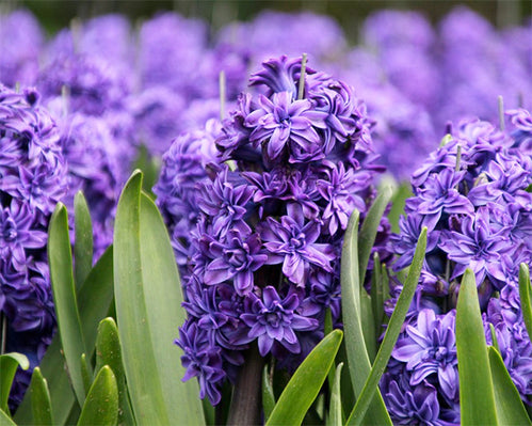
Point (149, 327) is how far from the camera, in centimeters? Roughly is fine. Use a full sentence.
The estimated depth of point (149, 327) from the camera is 49 cm.

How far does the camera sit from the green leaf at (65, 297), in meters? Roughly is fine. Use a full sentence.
Looking through the camera, the green leaf at (65, 297) is about 0.49 m away.

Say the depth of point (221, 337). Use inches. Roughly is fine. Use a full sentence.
The depth of point (221, 337) is 18 in.

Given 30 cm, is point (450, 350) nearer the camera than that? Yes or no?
no

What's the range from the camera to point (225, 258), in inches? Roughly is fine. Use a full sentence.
Relative to the camera, point (225, 258) sits at a depth of 18 in.

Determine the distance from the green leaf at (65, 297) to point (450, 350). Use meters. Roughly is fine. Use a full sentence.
The straight-line distance between the green leaf at (65, 297) and point (450, 350) is 0.17 m.

